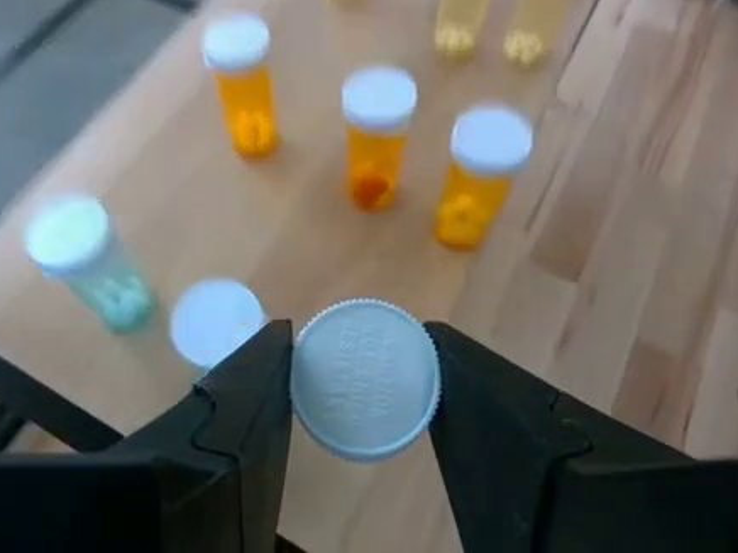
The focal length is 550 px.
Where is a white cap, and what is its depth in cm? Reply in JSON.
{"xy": [491, 131], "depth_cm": 18.3}
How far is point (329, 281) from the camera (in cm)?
22.3
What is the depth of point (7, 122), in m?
1.56
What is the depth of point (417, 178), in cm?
24.5
